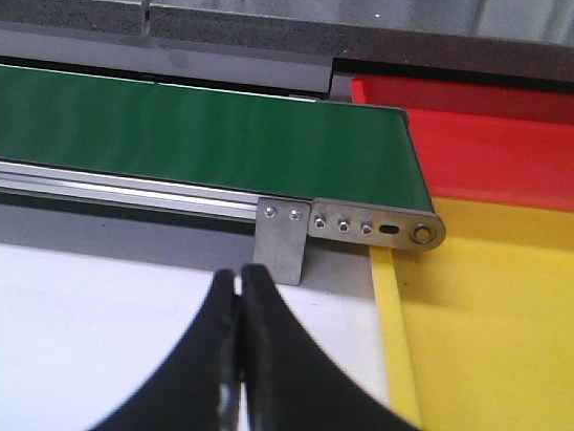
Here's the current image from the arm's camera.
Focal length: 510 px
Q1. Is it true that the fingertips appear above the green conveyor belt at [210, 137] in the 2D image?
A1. No.

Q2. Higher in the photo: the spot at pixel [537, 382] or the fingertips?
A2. In the photo, the fingertips appear higher than the spot at pixel [537, 382].

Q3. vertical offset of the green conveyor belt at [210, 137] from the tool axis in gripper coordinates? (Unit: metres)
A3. It's 0.041 metres down in the gripper's frame.

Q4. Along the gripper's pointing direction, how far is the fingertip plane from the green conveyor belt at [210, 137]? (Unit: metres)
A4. It's 0.263 metres.

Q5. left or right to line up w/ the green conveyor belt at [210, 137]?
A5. I'm going with left.

